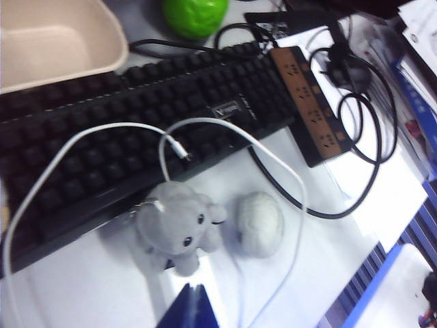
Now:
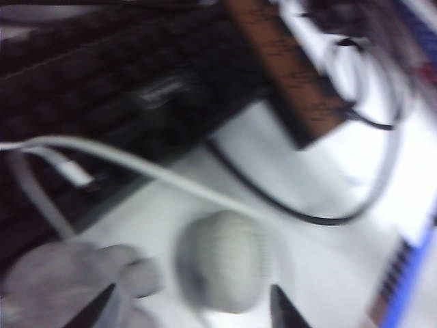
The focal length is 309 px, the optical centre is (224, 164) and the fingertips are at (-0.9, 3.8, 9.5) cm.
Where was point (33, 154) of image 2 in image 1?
[159, 133]
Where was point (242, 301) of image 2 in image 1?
[269, 246]
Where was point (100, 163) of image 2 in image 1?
[191, 147]
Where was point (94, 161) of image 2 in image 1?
[189, 144]
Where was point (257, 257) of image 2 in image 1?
[279, 221]
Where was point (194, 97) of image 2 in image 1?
[246, 116]
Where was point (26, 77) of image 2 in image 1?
[157, 86]
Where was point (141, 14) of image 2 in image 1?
[222, 58]
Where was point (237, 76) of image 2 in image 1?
[277, 107]
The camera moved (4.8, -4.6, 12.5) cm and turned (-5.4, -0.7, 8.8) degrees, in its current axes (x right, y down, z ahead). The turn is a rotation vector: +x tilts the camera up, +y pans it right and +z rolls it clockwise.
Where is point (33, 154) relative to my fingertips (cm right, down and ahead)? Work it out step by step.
Same point in image 1: (159, 133)
Lens distortion: small
Without the rotation = (159, 133) rotated by (5.4, 0.7, -8.8) degrees = (156, 114)
Shift in x = 156 - 33 = 123 px
Pixels from centre = 156 - 224 = -68 px
Depth = (focal length * move right - pixels from centre * move ahead) / shift = (309 * 4.8 - (-68) * 12.5) / 123 = (1483.2 - (-850)) / 123 = 2333.2 / 123 = 19.0 cm
Right of the camera = (x - centre x) * depth / focal length = (33 - 224) * 19.0 / 309 = -11.7 cm
Down from the camera = (y - centre y) * depth / focal length = (154 - 164) * 19.0 / 309 = -0.6 cm
From the fingertips = (right, down, depth) - fingertips = (-11.7, -0.6, 19.0) - (-0.9, 3.8, 9.5) = (-10.8, -4.4, 9.5) cm
Is that point where the fingertips would close? no
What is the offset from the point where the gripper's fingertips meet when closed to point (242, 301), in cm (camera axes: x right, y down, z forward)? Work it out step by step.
Same point in image 1: (269, 246)
Lens distortion: small
Without the rotation = (269, 246) rotated by (5.4, 0.7, -8.8) degrees = (282, 208)
Shift in y = 208 - 301 = -93 px
Pixels from centre = 208 - 164 = 44 px
Depth = (focal length * move down - pixels from centre * move ahead) / shift = (309 * (-4.6) - 44 * 12.5) / (-93) = (-1421.4 - 550) / (-93) = -1971.4 / (-93) = 21.2 cm
Right of the camera = (x - centre x) * depth / focal length = (242 - 224) * 21.2 / 309 = 1.2 cm
Down from the camera = (y - centre y) * depth / focal length = (301 - 164) * 21.2 / 309 = 9.4 cm
From the fingertips = (right, down, depth) - fingertips = (1.2, 9.4, 21.2) - (-0.9, 3.8, 9.5) = (2.1, 5.6, 11.7) cm
Is that point where the fingertips would close? no
